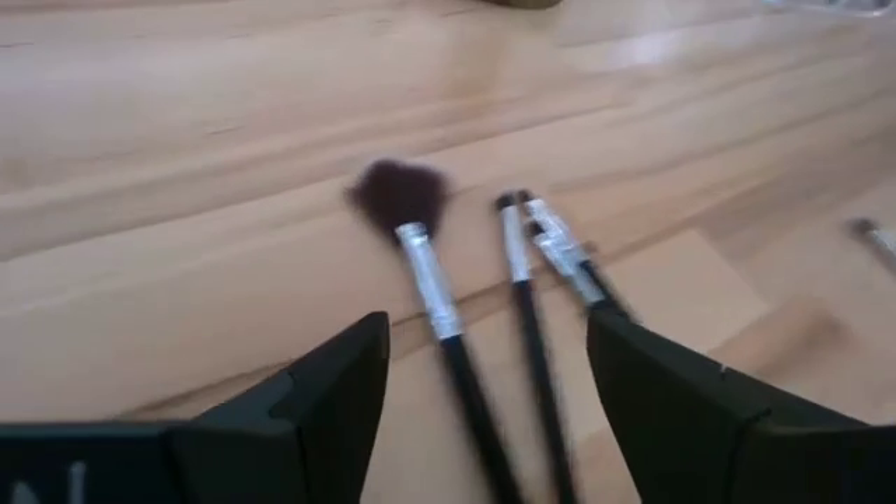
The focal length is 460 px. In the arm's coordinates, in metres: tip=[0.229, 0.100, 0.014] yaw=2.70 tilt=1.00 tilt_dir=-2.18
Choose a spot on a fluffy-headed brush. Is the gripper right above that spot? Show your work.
Fluffy-headed brush: pixel (423, 273)
Spot straight below the gripper: (456, 385)
Offset right in the image: about -0.012 m
Offset up in the image: about 0.039 m
Image right, in the arm's axes = (cos(yaw), sin(yaw)) = (cos(2.70), sin(2.70)) = (-0.904, 0.427)
Image up, in the arm's axes = (-sin(yaw), cos(yaw)) = (-0.427, -0.904)
Move = offset right * image right + offset up * image up = -0.012 * (-0.904, 0.427) + 0.039 * (-0.427, -0.904) = (-0.006, -0.040) m
Goal = tip + move = (0.229, 0.100) + (-0.006, -0.040) = (0.223, 0.060) m
Distance to move = sqrt((-0.006)^2 + (-0.040)^2) = 0.040 m
Lined up (within 0.02 m)? 0.040 >= 0.02, so no
